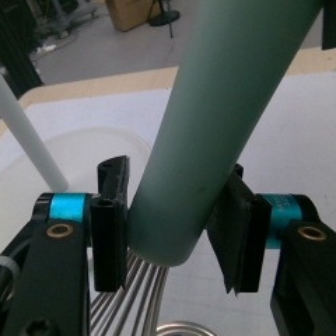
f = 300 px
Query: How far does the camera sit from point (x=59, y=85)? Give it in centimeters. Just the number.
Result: 57.7
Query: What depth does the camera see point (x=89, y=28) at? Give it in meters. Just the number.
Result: 2.943
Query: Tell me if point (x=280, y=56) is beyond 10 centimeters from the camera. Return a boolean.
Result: false
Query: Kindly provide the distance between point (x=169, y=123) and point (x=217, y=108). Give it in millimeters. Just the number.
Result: 13
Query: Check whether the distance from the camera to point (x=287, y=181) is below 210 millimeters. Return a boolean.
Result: false
